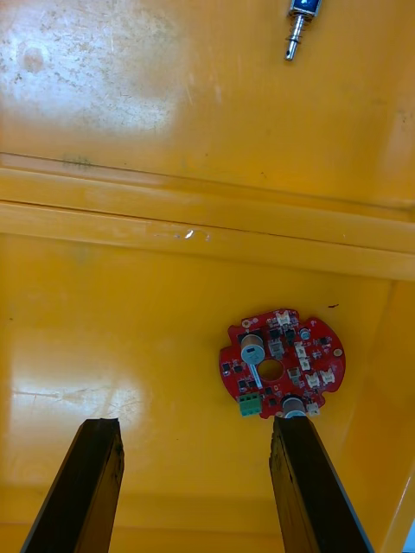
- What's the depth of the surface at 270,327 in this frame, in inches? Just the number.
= 9.5
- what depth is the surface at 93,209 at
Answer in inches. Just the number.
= 6.3
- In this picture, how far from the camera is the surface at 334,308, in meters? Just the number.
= 0.252
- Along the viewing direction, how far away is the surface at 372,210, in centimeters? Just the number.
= 22.8
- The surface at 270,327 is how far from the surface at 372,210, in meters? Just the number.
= 0.106
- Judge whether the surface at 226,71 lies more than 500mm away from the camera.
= nope
